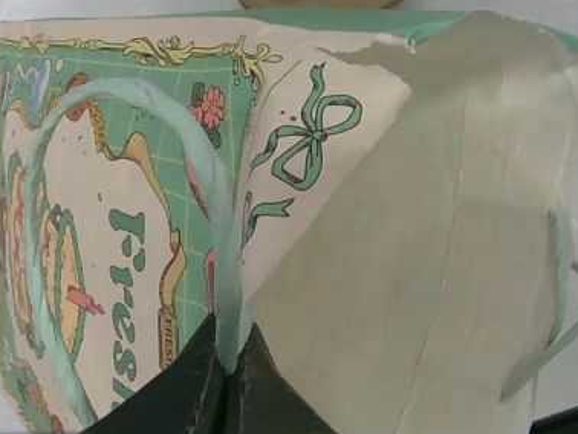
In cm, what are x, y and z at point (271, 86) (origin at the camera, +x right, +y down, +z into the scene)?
(-0.5, -3.2, 15.0)

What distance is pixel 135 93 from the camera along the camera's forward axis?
19.2 centimetres

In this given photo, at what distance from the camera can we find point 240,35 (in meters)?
0.166

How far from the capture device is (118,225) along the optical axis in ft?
0.620

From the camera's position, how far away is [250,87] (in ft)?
0.509

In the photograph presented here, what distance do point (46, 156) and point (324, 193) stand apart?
0.473 ft

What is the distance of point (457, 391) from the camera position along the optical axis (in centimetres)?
22.1

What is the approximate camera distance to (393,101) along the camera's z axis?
14.2cm

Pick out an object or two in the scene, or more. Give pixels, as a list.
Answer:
- paper bag [425, 271]

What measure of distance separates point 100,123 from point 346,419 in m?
0.133

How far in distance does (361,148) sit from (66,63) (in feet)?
0.485

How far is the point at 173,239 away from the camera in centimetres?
16.6

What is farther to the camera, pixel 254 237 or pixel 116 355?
pixel 116 355

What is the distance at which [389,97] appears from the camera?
0.142 meters

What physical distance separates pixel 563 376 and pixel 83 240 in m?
0.360

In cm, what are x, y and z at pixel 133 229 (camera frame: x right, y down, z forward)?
(-4.8, 0.4, 18.3)

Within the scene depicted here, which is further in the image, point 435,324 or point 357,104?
point 435,324

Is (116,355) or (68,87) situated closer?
(116,355)
